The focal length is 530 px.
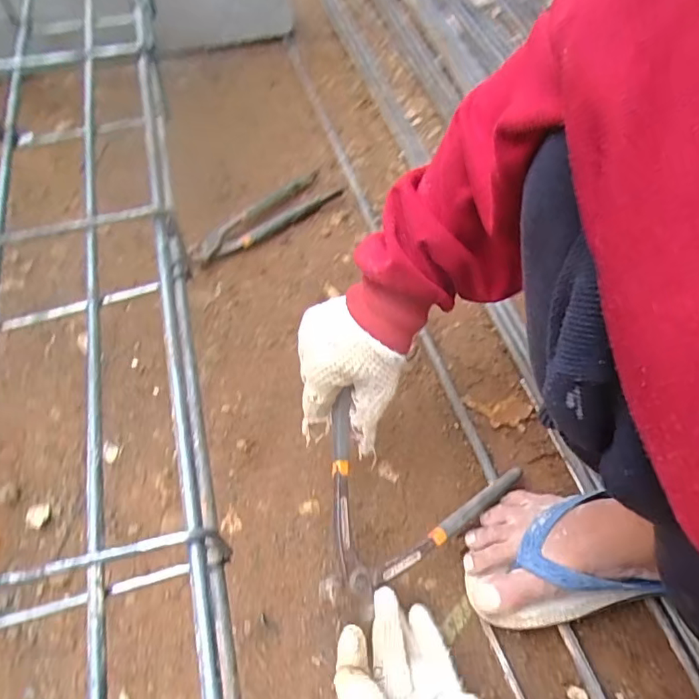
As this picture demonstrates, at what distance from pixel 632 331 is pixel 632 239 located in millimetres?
28

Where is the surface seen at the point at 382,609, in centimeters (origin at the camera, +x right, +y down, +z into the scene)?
(2.4, 18.9, 38.5)

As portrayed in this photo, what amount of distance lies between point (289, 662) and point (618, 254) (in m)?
0.407

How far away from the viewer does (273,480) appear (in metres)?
0.508

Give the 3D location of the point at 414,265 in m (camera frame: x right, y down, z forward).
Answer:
(0.046, -0.060, 0.375)

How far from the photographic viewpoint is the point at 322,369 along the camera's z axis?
15.93 inches

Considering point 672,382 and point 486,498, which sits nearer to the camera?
point 672,382

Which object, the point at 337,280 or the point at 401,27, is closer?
the point at 337,280

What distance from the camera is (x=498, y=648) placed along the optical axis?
42.7 centimetres

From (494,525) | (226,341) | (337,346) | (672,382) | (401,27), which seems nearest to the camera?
(672,382)

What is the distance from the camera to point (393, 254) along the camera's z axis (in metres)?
0.372

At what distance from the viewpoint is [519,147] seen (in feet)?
0.785

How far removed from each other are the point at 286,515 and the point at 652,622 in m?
0.326

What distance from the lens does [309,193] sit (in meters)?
0.707

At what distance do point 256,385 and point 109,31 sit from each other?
1.421ft

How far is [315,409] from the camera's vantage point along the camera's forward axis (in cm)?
42.5

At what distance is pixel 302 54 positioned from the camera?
878 millimetres

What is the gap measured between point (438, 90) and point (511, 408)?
537mm

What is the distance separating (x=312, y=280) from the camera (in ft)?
2.105

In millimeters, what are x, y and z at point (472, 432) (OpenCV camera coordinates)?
(124, 84, 533)

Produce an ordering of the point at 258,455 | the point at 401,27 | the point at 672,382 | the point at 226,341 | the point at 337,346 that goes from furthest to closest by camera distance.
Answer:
the point at 401,27 > the point at 226,341 > the point at 258,455 > the point at 337,346 > the point at 672,382

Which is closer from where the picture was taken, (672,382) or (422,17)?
(672,382)

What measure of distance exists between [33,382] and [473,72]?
0.779 metres
